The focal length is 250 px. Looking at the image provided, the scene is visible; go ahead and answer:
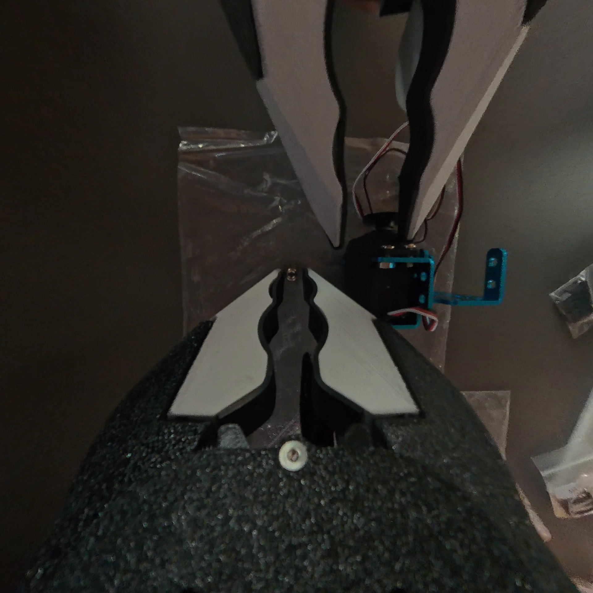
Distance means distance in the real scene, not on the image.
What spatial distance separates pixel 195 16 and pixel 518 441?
34.8 centimetres

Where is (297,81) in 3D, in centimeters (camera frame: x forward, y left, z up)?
(7.3, 0.0, 6.3)

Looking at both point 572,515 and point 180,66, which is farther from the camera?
point 572,515

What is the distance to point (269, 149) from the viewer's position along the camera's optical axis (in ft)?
0.49

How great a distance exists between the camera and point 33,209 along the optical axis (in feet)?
0.46

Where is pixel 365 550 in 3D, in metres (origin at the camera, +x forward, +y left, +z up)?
(0.040, -0.011, -0.041)

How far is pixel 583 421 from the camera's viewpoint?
0.19 meters

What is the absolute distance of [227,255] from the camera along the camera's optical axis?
15.4 cm

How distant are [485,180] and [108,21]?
0.782ft

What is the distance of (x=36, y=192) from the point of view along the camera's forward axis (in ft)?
0.46

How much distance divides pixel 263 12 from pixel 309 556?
118 mm

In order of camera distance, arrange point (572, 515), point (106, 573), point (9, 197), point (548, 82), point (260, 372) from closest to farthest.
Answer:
point (106, 573), point (260, 372), point (9, 197), point (548, 82), point (572, 515)

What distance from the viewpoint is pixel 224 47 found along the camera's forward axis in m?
0.14

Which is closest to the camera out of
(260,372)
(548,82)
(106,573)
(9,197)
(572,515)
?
(106,573)

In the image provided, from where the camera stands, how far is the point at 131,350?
154 mm

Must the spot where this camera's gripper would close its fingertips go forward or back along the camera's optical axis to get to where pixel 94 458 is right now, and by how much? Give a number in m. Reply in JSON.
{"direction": "back", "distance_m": 0.097}

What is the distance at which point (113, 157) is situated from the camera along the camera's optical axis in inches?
5.57

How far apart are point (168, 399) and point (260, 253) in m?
0.10

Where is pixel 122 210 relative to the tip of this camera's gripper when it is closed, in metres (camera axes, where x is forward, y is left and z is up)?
(-0.007, 0.101, 0.035)

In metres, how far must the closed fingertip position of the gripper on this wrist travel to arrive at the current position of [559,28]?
0.23

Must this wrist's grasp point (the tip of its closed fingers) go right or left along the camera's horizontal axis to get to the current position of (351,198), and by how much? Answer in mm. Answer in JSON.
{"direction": "right", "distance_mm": 35}

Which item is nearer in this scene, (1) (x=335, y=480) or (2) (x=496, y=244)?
(1) (x=335, y=480)

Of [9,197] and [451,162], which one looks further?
[9,197]

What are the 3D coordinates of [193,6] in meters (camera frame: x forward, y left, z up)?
(0.137, 0.056, 0.159)

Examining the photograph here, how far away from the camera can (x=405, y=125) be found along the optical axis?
15.3 cm

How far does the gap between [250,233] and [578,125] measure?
0.23m

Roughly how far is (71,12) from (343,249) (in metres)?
0.19
